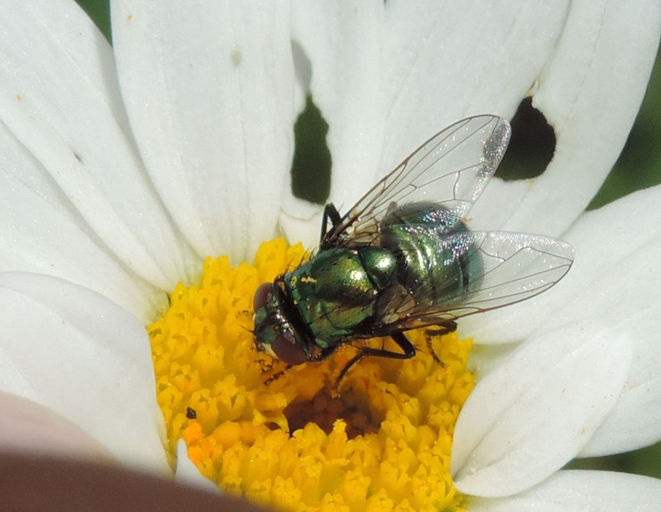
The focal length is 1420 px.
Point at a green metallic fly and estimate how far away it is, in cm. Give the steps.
Location: (407, 258)
Edge pixels: (256, 345), (507, 142)
Span in the image = √((507 − 256)² + (345 − 142)²) = 323 px
Real span ≈ 1.1 cm
Distance from the camera = focal length × real span ÷ span in the image = 1420 × 1.1 ÷ 323 = 4.8 cm
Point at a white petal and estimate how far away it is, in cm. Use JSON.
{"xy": [537, 408], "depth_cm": 4.7}
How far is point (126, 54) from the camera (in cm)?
4.7
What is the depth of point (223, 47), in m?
0.049
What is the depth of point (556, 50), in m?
0.050
